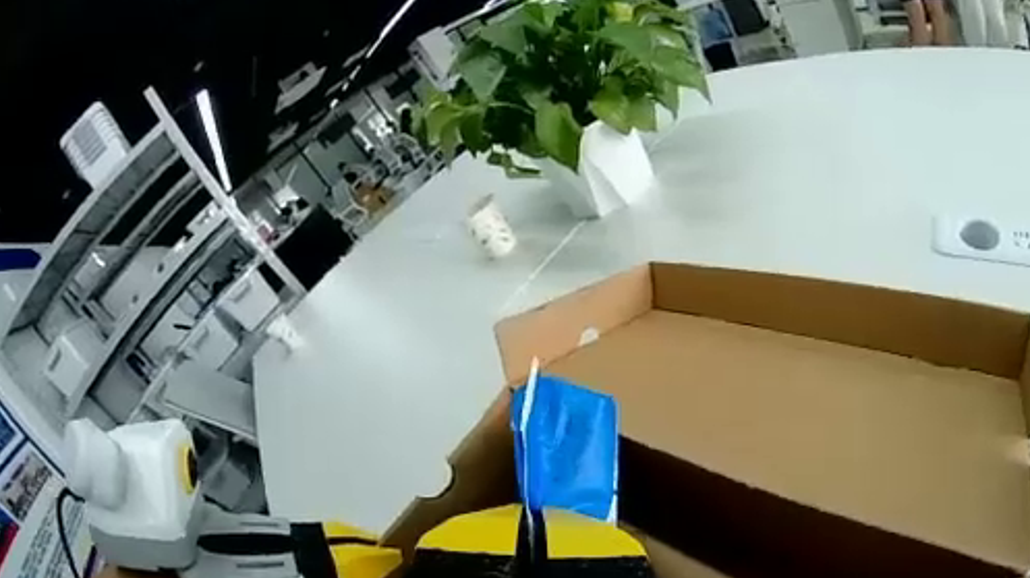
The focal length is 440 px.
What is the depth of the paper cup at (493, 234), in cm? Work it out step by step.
Actual size ≈ 8.6 cm
Edge pixels: (475, 205), (505, 253)
Size in pixels = √((505 - 475)² + (253 - 205)²) = 57 px
Distance from the camera = focal length · actual size / size in pixels = 440 · 8.6 / 57 = 66.4 cm
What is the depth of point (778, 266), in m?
0.34
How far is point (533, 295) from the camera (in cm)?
53.4
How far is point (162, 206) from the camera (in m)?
2.32
